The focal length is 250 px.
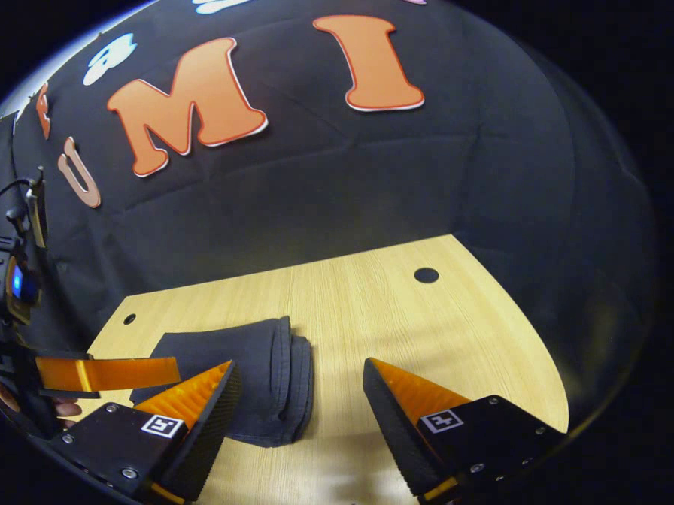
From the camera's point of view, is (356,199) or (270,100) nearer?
(270,100)

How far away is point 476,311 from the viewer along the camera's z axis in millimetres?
378

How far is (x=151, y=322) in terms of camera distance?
1.657 ft

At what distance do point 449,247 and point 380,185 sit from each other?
254 mm

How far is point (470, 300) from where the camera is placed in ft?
1.321

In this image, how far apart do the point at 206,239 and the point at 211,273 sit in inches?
5.33

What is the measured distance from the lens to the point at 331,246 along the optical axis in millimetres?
587

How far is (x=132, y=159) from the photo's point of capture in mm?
366

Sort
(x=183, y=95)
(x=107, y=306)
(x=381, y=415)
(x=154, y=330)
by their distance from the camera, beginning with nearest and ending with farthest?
1. (x=381, y=415)
2. (x=183, y=95)
3. (x=154, y=330)
4. (x=107, y=306)

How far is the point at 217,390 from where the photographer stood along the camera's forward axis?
94 millimetres

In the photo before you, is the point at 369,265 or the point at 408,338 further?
the point at 369,265

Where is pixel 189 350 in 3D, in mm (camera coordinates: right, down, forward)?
(-287, 223, 377)

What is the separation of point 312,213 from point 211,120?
311 millimetres

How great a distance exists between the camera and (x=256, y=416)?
23.7cm

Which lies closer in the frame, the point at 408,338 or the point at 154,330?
the point at 408,338

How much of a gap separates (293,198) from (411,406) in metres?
0.470

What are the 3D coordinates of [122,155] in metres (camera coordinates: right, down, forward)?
(-0.482, -0.275, 0.352)

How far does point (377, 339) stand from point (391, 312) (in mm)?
69

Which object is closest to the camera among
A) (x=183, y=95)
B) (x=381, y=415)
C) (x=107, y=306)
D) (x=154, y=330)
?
(x=381, y=415)

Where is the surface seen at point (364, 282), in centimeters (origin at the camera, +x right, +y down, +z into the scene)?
(5.9, 7.2, 50.8)

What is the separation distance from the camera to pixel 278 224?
1.735ft

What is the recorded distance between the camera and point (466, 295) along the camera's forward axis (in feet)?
1.369

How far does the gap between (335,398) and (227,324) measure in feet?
1.004
